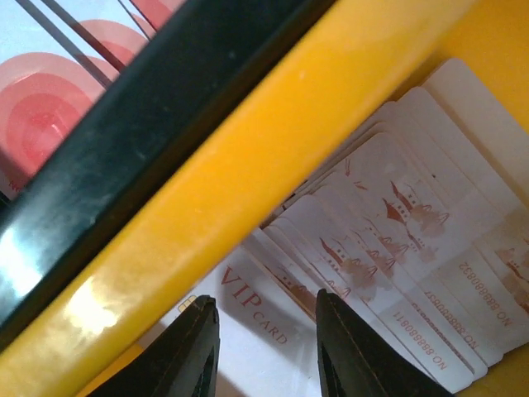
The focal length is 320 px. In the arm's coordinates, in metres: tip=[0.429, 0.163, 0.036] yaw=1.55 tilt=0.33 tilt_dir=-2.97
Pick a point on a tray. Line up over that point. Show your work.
Tray: at (249, 174)
Going straight down, the gripper lands at: (269, 297)
Gap right in the picture: about 0.001 m
Gap up in the picture: about 0.042 m
Picture right, in the arm's axes = (cos(yaw), sin(yaw)) = (cos(1.55), sin(1.55)) = (0.021, 1.000)
Picture up, in the arm's axes = (-sin(yaw), cos(yaw)) = (-1.000, 0.021)
Move = gap right * picture right + gap up * picture up = 0.001 * (0.021, 1.000) + 0.042 * (-1.000, 0.021) = (-0.042, 0.002) m
Goal = tip + move = (0.429, 0.163) + (-0.042, 0.002) = (0.387, 0.165) m
Distance to move = sqrt((-0.042)^2 + 0.002^2) = 0.042 m
Lined up before moving (within 0.02 m)? 0.042 >= 0.02, so no
